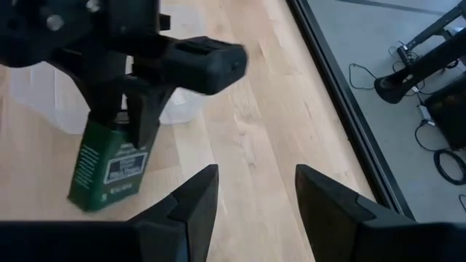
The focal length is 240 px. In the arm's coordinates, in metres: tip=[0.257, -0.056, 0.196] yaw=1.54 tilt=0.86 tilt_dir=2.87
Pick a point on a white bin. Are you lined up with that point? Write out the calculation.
White bin: at (44, 90)
Where the gripper would land if lowered straight down: (197, 221)
Offset right in the image ≈ -0.205 m
Offset up in the image ≈ 0.146 m
Image right, in the arm's axes = (cos(yaw), sin(yaw)) = (cos(1.54), sin(1.54)) = (0.031, 1.000)
Image up, in the arm's axes = (-sin(yaw), cos(yaw)) = (-1.000, 0.031)
Move = offset right · image right + offset up · image up = -0.205 · (0.031, 1.000) + 0.146 · (-1.000, 0.031) = (-0.152, -0.200) m
Goal = tip + move = (0.257, -0.056) + (-0.152, -0.200) = (0.105, -0.256) m
Length of the move = √((-0.152)² + (-0.200)²) = 0.251 m
Lined up (within 0.02 m)? 0.251 ≥ 0.02, so no
